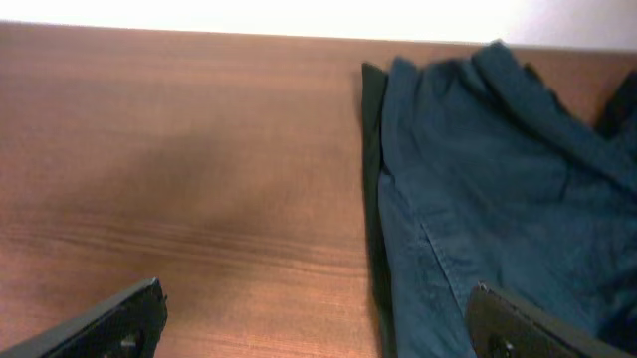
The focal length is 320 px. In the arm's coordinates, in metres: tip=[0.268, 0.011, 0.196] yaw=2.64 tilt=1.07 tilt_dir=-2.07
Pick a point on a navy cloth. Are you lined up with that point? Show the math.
Navy cloth: pixel (508, 184)
Spot straight below the gripper: below the picture
Gap right in the picture ≈ 0.210 m
Gap up in the picture ≈ 0.178 m
Picture right, in the arm's axes = (cos(yaw), sin(yaw)) = (cos(2.64), sin(2.64)) = (-0.877, 0.481)
Picture up, in the arm's axes = (-sin(yaw), cos(yaw)) = (-0.481, -0.877)
Move = gap right × picture right + gap up × picture up = 0.210 × (-0.877, 0.481) + 0.178 × (-0.481, -0.877) = (-0.270, -0.055) m
Target = tip + move = (0.268, 0.011) + (-0.270, -0.055) = (-0.002, -0.044) m
Length of the move = √((-0.270)² + (-0.055)²) = 0.276 m
Lined up (within 0.02 m)? 0.276 ≥ 0.02, so no
